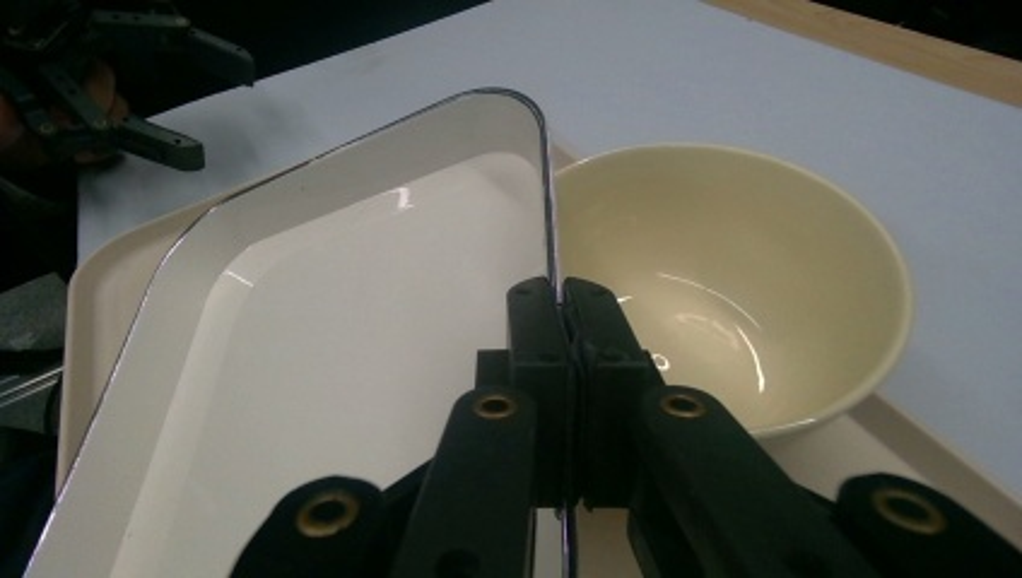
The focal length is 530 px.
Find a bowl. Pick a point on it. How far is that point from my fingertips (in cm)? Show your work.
Where the fingertips would meet: at (551, 319), depth ≈ 11.2 cm
Bowl: at (746, 261), depth ≈ 21.1 cm
Forward = object depth - fingertip depth = 21.1 - 11.2 = 9.9 cm
Right of the fingertips ≈ 8.6 cm
Down from the fingertips ≈ -1.8 cm
Total distance = √(forward² + right² + down²) = √(9.9² + 8.6² + (-1.8)²) = 13.2 cm
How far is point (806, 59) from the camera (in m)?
0.357
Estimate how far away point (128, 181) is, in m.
0.356
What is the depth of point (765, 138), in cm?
30.4
